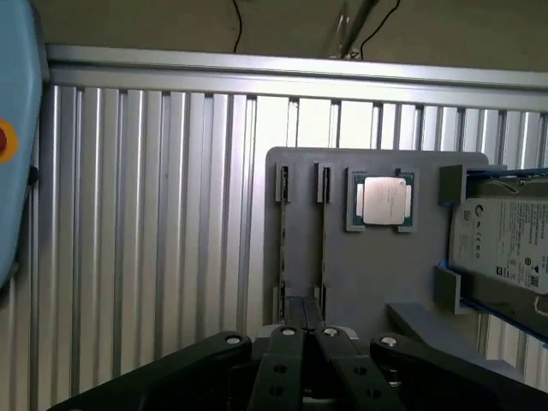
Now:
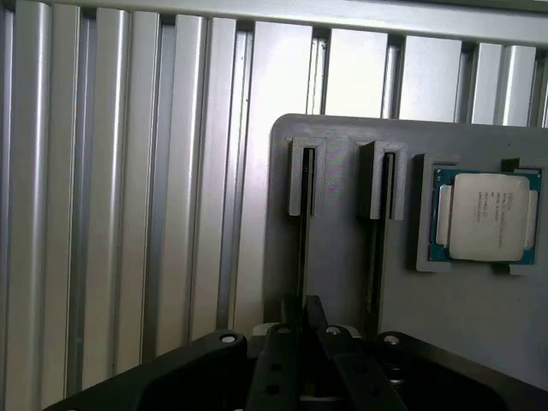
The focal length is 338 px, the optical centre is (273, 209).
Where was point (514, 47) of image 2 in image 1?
[402, 105]
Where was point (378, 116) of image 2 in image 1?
[326, 146]
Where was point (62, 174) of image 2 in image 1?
[152, 182]
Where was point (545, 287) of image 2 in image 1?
[423, 239]
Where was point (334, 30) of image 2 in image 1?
[300, 99]
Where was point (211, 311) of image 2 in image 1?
[236, 257]
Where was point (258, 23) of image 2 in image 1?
[258, 97]
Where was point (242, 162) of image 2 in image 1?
[251, 173]
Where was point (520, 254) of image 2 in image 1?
[402, 220]
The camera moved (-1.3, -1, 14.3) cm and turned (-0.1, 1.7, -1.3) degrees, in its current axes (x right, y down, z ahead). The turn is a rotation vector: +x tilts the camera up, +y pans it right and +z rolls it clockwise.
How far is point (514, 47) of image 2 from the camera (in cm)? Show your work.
Same point in image 1: (402, 105)
Lens distortion: small
With the camera's turn undone = (402, 105) rotated by (0.1, -1.7, 1.3) degrees = (393, 108)
Disparity in x = 393 - 514 = -121 px
Pixels from centre = 393 - 273 = 120 px
Depth = (focal length * move right - pixels from centre * move ahead) / disparity = (338 * (-1.3) - 120 * 14.3) / (-121) = (-439.4 - 1716) / (-121) = -2155.4 / (-121) = 17.8 cm
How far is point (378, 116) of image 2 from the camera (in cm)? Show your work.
Same point in image 1: (326, 146)
Lens distortion: small
With the camera's turn undone = (326, 146) rotated by (0.1, -1.7, 1.3) degrees = (317, 147)
Disparity in x = 317 - 378 = -61 px
Pixels from centre = 317 - 273 = 44 px
Depth = (focal length * move right - pixels from centre * move ahead) / disparity = (338 * (-1.3) - 44 * 14.3) / (-61) = (-439.4 - 629.2) / (-61) = -1068.6 / (-61) = 17.5 cm
